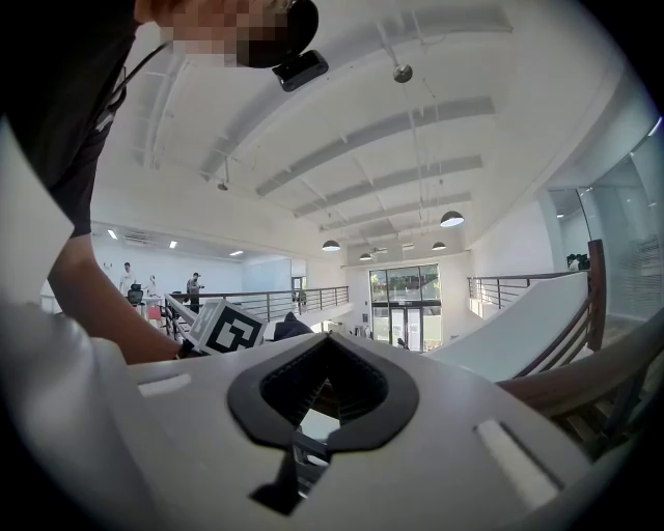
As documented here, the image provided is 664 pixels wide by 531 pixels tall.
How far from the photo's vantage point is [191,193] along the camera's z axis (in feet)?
6.609

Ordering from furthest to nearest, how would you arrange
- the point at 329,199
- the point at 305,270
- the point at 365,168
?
the point at 305,270
the point at 329,199
the point at 365,168

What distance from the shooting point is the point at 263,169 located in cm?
240.9

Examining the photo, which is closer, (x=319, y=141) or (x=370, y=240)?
(x=319, y=141)

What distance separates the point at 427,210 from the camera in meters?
3.619

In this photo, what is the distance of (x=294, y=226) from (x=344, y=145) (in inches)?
99.96

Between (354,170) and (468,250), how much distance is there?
450.6 cm

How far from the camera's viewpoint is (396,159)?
89.96 inches

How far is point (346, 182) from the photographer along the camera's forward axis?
2934 millimetres

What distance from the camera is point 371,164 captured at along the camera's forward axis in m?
2.447

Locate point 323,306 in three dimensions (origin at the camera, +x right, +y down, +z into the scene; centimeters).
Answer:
(-29.9, 150.6, 522.1)

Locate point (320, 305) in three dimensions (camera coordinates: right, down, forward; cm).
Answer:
(-39.4, 143.4, 509.3)

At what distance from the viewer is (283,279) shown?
4.908m

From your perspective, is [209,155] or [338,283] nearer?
[209,155]

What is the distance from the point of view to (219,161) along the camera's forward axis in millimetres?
1803

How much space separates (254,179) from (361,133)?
206.0 centimetres

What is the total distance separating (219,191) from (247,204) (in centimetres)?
63.9

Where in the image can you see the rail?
(582, 379)
